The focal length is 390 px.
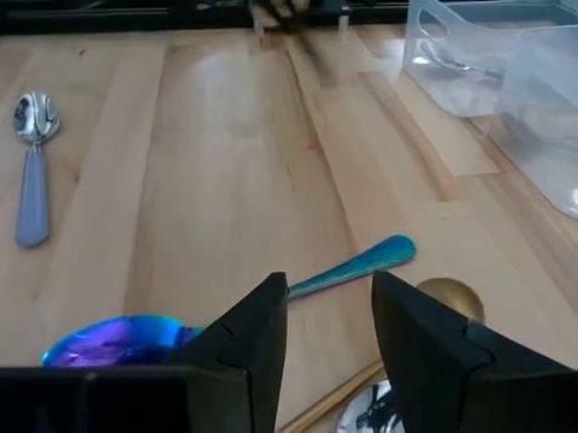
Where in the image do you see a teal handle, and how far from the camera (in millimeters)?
(351,265), 235 millimeters

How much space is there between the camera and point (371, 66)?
0.427 meters

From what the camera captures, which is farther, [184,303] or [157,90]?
[157,90]

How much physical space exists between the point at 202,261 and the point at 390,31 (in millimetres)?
409

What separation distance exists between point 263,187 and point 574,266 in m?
0.213

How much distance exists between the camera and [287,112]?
36.0 centimetres

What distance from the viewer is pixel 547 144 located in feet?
0.998

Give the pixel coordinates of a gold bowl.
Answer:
(447, 296)

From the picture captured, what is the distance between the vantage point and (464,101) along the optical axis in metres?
0.370

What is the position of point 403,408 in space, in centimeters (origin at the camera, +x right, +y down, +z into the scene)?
(2.5, 4.2, 8.5)

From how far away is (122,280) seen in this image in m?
0.229

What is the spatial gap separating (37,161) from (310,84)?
9.87 inches

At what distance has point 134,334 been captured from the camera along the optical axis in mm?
180

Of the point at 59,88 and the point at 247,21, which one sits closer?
the point at 59,88

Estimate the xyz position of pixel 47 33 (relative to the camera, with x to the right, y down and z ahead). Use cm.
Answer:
(-28.7, -21.8, 46.9)

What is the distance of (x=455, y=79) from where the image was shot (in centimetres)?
38.9

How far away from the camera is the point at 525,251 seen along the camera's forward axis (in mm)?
249

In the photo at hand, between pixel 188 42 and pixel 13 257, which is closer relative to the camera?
pixel 13 257
